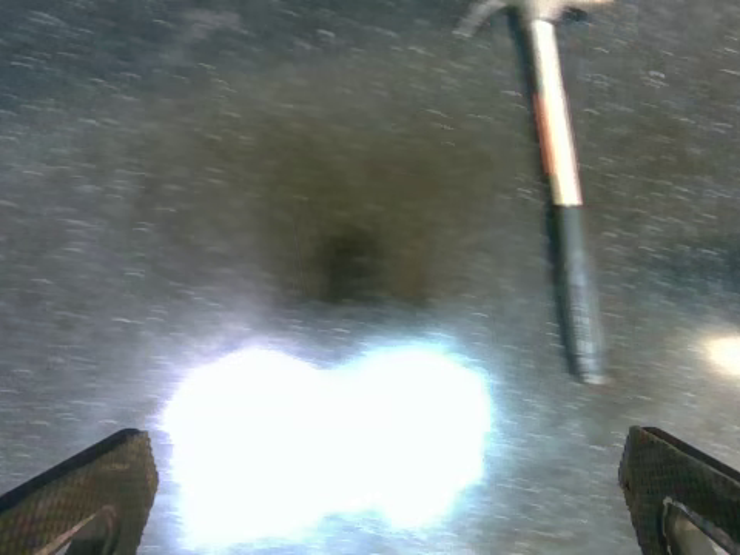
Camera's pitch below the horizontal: 89°
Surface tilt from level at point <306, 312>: 0°
